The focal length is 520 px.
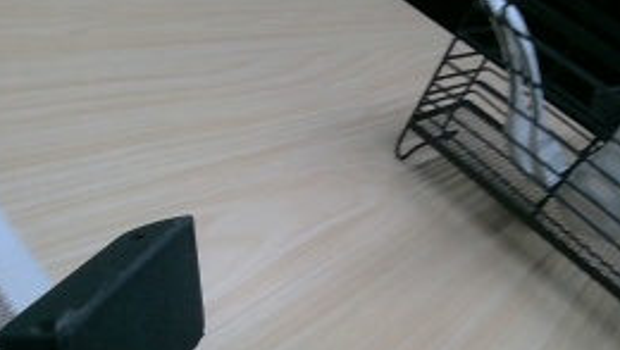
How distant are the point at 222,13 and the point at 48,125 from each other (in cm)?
20.0

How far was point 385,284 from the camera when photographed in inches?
9.82

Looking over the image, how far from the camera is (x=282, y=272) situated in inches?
9.31

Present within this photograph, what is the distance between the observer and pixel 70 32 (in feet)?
1.100

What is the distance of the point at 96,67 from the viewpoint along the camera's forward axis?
31.5 centimetres

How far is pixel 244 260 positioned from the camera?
0.774 ft

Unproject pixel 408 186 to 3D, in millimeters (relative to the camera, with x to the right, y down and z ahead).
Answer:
(63, 8, 321)

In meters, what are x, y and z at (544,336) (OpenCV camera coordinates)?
(0.123, 0.085, 0.253)

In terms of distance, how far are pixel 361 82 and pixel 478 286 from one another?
0.205 meters

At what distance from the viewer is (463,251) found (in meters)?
0.288

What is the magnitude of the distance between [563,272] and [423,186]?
0.340 ft

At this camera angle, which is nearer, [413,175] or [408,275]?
[408,275]

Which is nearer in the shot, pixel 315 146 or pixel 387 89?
pixel 315 146

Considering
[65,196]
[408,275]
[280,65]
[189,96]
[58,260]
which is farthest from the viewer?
[280,65]

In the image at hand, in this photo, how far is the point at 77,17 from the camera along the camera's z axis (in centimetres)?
35.1

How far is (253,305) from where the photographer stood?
0.218 meters

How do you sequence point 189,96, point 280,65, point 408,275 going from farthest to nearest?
point 280,65, point 189,96, point 408,275

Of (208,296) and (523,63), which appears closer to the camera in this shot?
(208,296)

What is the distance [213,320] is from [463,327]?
11.9 centimetres

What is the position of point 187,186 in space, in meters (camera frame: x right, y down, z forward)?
(-0.058, 0.006, 0.261)

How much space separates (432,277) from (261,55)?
0.708ft

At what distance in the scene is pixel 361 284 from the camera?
0.804ft

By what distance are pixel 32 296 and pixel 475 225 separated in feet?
0.762
